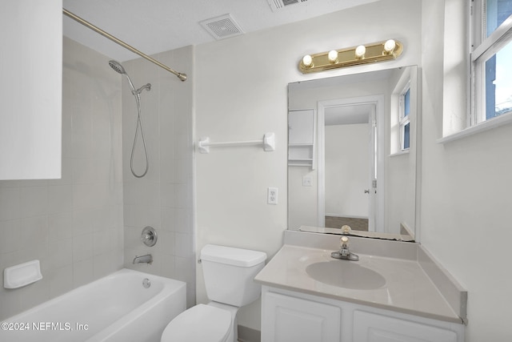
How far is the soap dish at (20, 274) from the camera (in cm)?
150.1
